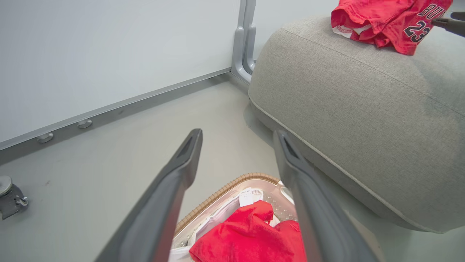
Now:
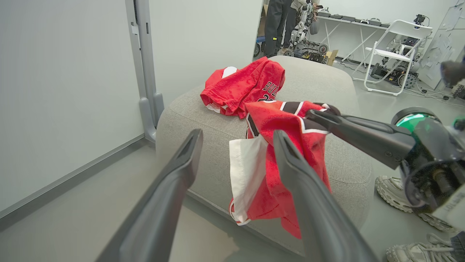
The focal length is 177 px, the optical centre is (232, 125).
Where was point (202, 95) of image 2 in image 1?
[336, 11]
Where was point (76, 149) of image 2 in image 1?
[177, 64]
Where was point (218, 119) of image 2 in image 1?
[348, 44]
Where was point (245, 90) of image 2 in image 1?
[396, 11]
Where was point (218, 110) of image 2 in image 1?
[347, 35]
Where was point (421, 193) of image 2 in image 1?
moved
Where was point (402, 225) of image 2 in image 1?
out of view
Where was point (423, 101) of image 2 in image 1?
out of view
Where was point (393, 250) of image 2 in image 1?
out of view
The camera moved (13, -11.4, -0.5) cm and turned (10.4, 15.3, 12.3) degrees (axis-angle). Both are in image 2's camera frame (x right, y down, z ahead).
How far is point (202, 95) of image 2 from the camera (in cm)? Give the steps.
Same point in image 1: (336, 11)
Lens distortion: small
Corrected for the turn = (336, 11) rotated by (-10.4, -15.3, -12.3) degrees = (256, 48)
Disparity in x = 256 - 202 = 54 px
Pixels from centre = 256 - 232 = 24 px
Depth = (focal length × move right - pixels from centre × move ahead) / disparity = (177 × 13 - 24 × (-0.5)) / 54 = (2301 - (-12)) / 54 = 2313 / 54 = 42.8 cm
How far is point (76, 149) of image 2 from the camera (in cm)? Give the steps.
Same point in image 1: (177, 64)
Lens distortion: too large to triangulate
Depth by eye ≈ 53.0 cm
